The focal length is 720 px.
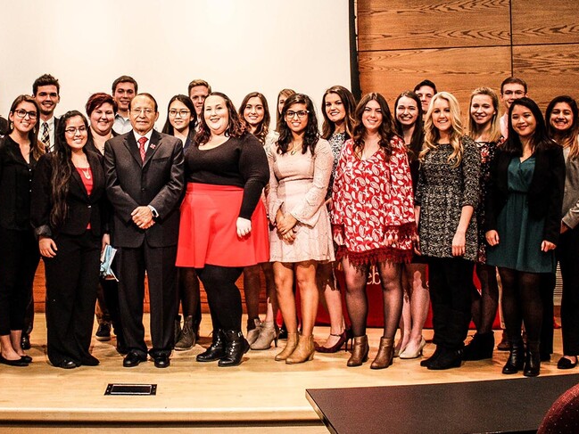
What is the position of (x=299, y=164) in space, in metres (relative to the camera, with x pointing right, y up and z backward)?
(0.05, 0.28, -3.80)

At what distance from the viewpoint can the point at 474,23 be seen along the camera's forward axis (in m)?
5.97

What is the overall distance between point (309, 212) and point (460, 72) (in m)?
2.79

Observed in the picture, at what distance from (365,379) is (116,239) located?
144cm

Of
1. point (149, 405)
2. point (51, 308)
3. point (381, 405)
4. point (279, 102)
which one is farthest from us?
point (279, 102)

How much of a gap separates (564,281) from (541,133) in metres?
0.83

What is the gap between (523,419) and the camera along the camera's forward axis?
156 centimetres

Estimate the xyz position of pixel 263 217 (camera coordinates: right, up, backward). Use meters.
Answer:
(-0.14, 0.00, -3.81)

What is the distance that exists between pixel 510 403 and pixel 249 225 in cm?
213

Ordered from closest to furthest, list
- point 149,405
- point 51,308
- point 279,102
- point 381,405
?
point 381,405 < point 149,405 < point 51,308 < point 279,102

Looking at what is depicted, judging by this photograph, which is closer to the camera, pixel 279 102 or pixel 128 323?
pixel 128 323

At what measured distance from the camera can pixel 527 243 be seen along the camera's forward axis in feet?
12.2

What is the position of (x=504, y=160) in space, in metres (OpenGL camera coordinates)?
(1.09, 0.29, -3.78)

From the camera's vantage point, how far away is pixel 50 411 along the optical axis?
110 inches

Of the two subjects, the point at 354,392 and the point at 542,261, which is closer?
the point at 354,392

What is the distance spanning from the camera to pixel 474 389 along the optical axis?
1.80 metres

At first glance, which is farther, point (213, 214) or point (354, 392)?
point (213, 214)

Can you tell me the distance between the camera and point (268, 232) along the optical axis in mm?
3877

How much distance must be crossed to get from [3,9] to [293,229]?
10.9ft

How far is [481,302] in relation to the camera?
411cm

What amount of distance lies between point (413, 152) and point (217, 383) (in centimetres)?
163

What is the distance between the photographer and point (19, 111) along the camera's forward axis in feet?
11.7

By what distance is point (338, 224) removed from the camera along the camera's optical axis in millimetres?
3874
